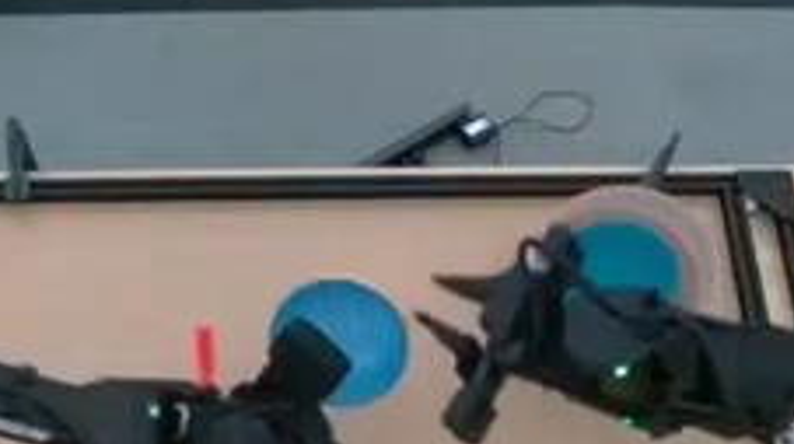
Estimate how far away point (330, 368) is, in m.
0.863
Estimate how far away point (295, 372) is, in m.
0.879
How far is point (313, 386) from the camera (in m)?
0.875
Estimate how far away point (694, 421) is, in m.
0.763
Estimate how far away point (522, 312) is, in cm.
78.9
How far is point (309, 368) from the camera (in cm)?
87.1
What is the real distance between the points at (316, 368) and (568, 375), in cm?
19.1
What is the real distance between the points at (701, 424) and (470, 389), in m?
0.166
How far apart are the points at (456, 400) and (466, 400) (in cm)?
0.8
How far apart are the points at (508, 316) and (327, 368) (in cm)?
15.3
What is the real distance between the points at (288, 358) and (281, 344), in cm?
1.2
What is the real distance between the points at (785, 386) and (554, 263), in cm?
19.1
